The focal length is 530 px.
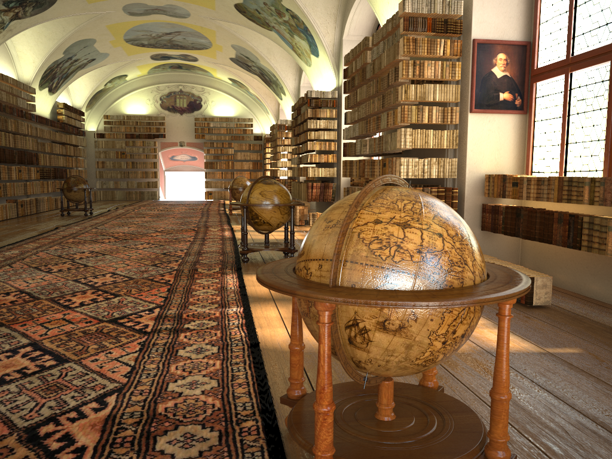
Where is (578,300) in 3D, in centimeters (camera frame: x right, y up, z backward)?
(318, -71, -619)

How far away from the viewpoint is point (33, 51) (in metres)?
20.3

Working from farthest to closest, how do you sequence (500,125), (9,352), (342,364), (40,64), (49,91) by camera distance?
(49,91), (40,64), (500,125), (9,352), (342,364)

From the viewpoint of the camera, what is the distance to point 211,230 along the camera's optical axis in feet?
44.8

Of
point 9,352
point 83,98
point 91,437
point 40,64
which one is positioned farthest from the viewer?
point 83,98

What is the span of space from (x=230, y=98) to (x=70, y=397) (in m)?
30.0

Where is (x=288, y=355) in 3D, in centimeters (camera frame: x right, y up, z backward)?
(-14, -93, -425)

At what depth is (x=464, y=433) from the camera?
2486 millimetres

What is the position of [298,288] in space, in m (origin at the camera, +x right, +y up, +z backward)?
(-0.03, -0.19, -2.14)

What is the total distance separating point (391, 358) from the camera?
224 centimetres

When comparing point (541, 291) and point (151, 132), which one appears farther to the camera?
point (151, 132)

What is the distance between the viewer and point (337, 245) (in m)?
2.18

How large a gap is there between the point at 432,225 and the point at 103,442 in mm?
2044

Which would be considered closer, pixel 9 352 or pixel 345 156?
pixel 9 352

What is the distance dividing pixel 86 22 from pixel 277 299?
17773 mm

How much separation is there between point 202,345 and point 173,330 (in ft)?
1.90

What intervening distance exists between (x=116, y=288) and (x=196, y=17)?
16.2m

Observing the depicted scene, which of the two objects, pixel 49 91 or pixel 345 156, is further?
pixel 49 91

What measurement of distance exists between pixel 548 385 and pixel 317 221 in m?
2.28

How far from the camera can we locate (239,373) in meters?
3.80

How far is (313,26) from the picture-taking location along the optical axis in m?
14.7

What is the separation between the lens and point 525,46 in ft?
24.5

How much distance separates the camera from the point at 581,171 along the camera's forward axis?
647cm
